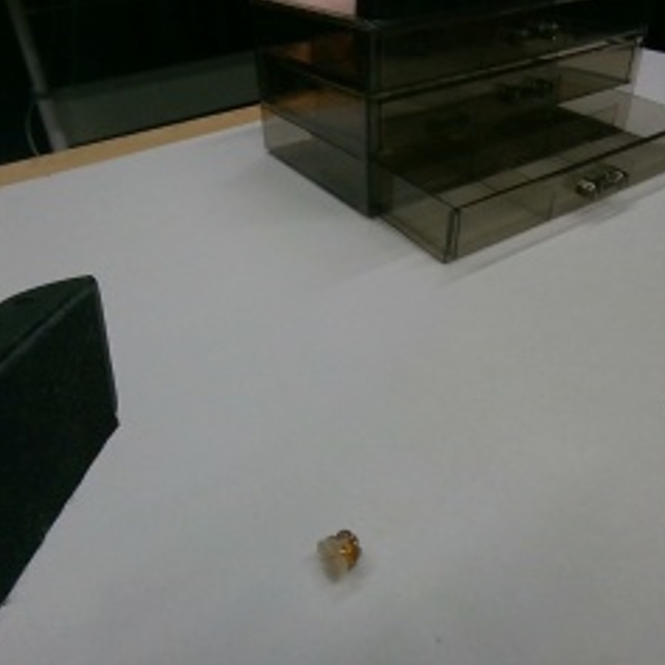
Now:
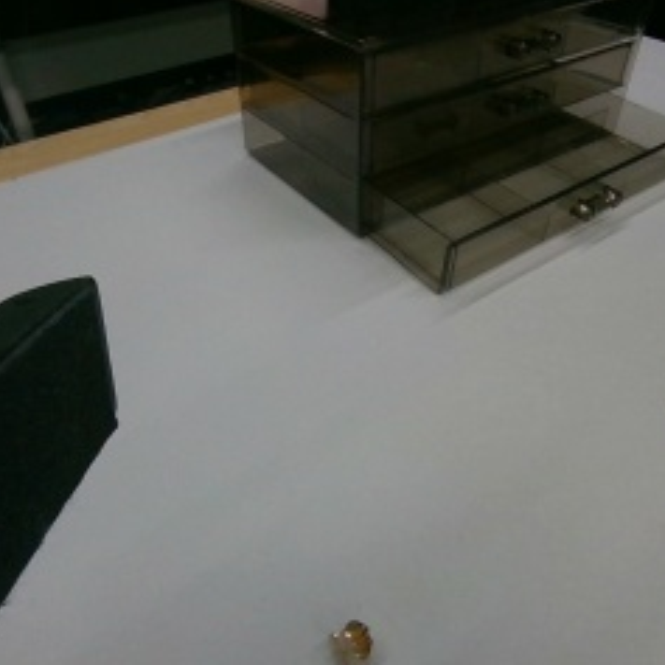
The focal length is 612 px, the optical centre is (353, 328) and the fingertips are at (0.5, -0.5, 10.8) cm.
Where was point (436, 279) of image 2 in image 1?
[441, 250]
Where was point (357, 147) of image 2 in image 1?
[365, 126]
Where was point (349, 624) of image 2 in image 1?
[338, 534]
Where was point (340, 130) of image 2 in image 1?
[350, 113]
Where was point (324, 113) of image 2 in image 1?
[336, 101]
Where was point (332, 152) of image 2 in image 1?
[344, 138]
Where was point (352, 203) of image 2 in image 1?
[361, 183]
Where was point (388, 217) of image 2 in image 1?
[398, 197]
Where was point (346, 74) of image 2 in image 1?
[356, 60]
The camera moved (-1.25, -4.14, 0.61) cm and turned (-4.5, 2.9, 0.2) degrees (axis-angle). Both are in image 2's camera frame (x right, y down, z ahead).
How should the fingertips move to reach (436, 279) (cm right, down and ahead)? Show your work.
Same point in image 1: (441, 250)
Lens distortion: small
Without the rotation = (441, 250) rotated by (4.5, -2.9, -0.2) degrees = (410, 201)
Parallax in y = 201 − 279 = -78 px
Pixels from centre = 201 − 328 = -127 px
Depth = (focal length × move down − pixels from centre × move ahead) ÷ parallax = (612 × (-4.14) − (-127) × 0.61) ÷ (-78) = (-2533.68 − (-77.47)) ÷ (-78) = -2456.21 ÷ (-78) = 31.5 cm
Right of the camera = (x − centre x) × depth ÷ focal length = (436 − 353) × 31.5 ÷ 612 = 4.3 cm
Down from the camera = (y − centre y) × depth ÷ focal length = (279 − 328) × 31.5 ÷ 612 = -2.5 cm
Offset = (right, down, depth) − fingertips = (4.3, -2.5, 31.5) − (0.5, -0.5, 10.8) = (3.8, -2.0, 20.7) cm
Between the fingers? no
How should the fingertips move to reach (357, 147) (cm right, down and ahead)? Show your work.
Same point in image 1: (365, 126)
Lens distortion: small
Without the rotation = (365, 126) rotated by (4.5, -2.9, -0.2) degrees = (333, 71)
Parallax in y = 71 − 147 = -76 px
Pixels from centre = 71 − 328 = -257 px
Depth = (focal length × move down − pixels from centre × move ahead) ÷ parallax = (612 × (-4.14) − (-257) × 0.61) ÷ (-76) = (-2533.68 − (-156.77)) ÷ (-76) = -2376.91 ÷ (-76) = 31.3 cm
Right of the camera = (x − centre x) × depth ÷ focal length = (357 − 353) × 31.3 ÷ 612 = 0.2 cm
Down from the camera = (y − centre y) × depth ÷ focal length = (147 − 328) × 31.3 ÷ 612 = -9.3 cm
Offset = (right, down, depth) − fingertips = (0.2, -9.3, 31.3) − (0.5, -0.5, 10.8) = (-0.3, -8.8, 20.5) cm
Between the fingers? no
